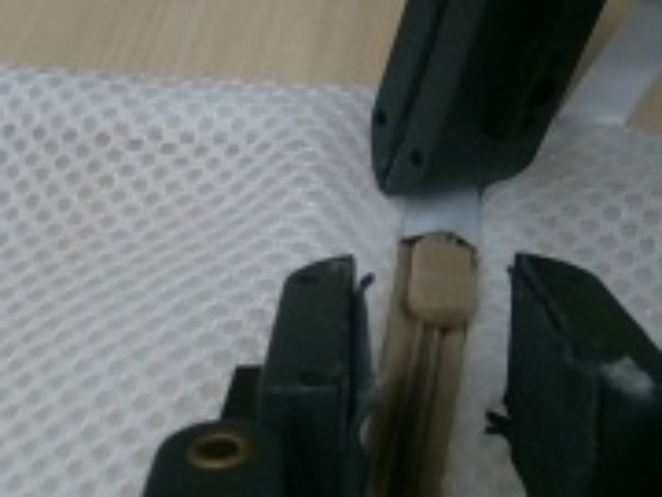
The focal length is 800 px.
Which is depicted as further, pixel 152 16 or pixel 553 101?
pixel 152 16

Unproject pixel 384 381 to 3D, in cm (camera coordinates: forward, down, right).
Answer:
(11.9, 2.0, 0.8)

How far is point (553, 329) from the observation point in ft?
0.263

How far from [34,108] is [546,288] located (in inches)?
4.08

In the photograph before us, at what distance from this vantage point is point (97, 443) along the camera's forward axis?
0.386 feet

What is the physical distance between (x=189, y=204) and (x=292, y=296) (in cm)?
5.5

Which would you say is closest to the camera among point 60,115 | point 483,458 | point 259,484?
point 259,484

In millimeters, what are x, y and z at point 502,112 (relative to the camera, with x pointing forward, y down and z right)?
(116, -20, 25)

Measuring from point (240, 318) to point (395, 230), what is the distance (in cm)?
2.9

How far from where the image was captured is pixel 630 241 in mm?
125

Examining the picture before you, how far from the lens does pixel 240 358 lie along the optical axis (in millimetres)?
119

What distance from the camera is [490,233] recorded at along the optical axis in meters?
0.129

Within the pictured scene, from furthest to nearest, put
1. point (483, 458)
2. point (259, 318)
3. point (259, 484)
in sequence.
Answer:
1. point (259, 318)
2. point (483, 458)
3. point (259, 484)

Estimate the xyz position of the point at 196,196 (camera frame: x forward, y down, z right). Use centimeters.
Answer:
(13.7, -0.9, -2.3)

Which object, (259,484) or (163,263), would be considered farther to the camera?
(163,263)

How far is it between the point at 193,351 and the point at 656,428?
0.242 ft

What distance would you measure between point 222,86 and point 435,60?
1.90 inches

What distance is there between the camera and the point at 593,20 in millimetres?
109

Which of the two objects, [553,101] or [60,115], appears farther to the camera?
[60,115]

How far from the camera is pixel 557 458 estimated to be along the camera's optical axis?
78mm

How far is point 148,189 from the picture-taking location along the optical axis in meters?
0.139

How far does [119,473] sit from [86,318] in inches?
1.04

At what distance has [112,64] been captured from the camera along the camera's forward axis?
158 mm
